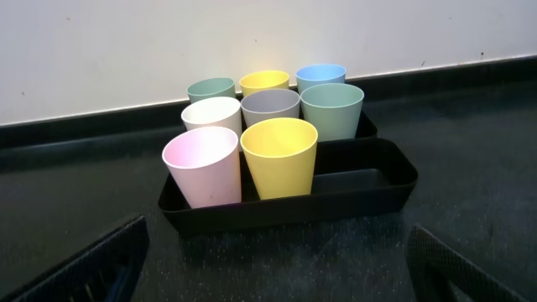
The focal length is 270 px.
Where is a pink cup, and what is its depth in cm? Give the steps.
Position in the image: (200, 153)
Edge pixels: (197, 128), (207, 206)
Size in pixels = √((207 − 197)² + (206 − 128)²) = 79 px
Real size ≈ 8.5 cm
Distance = focal length × real size / size in pixels = 270 × 8.5 / 79 = 29.1 cm
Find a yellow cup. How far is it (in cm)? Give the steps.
Position in the image: (278, 141)
Edge pixels: (276, 119), (286, 195)
Size in pixels = √((286 − 276)² + (195 − 119)²) = 77 px
Real size ≈ 8.2 cm
Distance = focal length × real size / size in pixels = 270 × 8.2 / 77 = 28.8 cm
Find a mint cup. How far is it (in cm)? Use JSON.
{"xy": [332, 100], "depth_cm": 35.8}
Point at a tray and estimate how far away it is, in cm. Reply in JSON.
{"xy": [366, 174], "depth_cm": 32.6}
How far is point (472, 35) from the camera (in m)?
0.447
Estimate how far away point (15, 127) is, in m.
0.487
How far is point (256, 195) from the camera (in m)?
0.309
